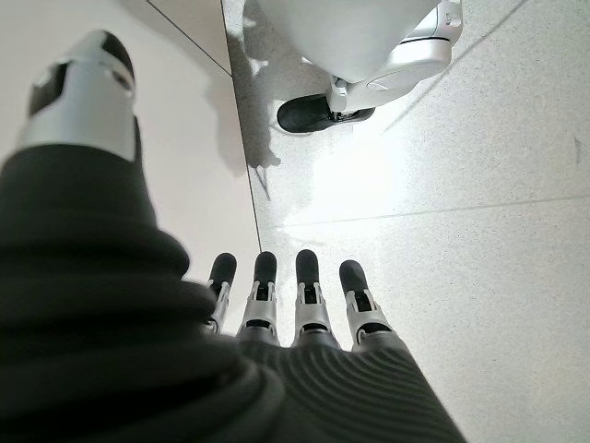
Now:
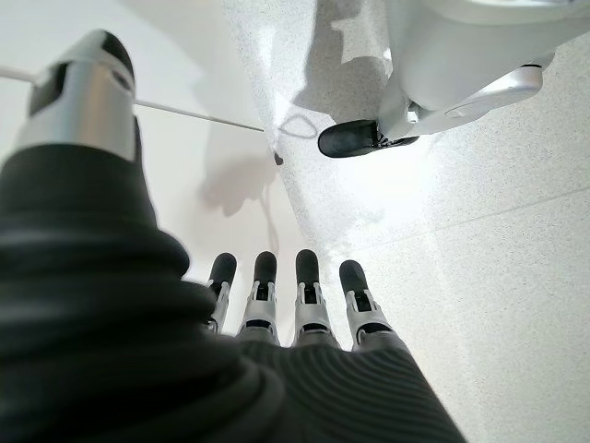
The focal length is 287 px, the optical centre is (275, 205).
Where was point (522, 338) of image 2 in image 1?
[440, 335]
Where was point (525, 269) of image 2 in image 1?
[454, 269]
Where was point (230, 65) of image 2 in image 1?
out of view
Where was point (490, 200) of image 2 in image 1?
[435, 198]
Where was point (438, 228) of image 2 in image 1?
[383, 216]
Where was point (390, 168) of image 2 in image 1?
[350, 148]
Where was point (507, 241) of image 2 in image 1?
[443, 239]
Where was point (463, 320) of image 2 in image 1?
[389, 309]
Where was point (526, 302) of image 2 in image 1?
[450, 301]
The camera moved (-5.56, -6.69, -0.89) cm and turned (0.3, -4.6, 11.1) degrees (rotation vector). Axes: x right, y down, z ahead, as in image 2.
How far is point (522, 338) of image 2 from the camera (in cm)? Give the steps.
In image 1: (440, 335)
Lens distortion: too large to triangulate
Depth ≈ 59.3 cm
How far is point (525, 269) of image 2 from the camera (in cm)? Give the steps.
In image 1: (454, 269)
Lens distortion: too large to triangulate
Depth ≈ 57.0 cm
